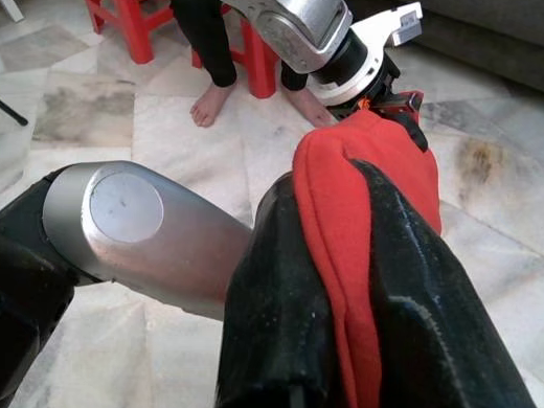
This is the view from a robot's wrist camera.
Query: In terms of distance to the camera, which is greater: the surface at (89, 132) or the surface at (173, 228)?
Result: surface at (89, 132)
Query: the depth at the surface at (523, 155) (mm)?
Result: 1050
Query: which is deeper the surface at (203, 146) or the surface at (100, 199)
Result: surface at (203, 146)
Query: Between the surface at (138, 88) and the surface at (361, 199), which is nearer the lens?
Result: surface at (361, 199)
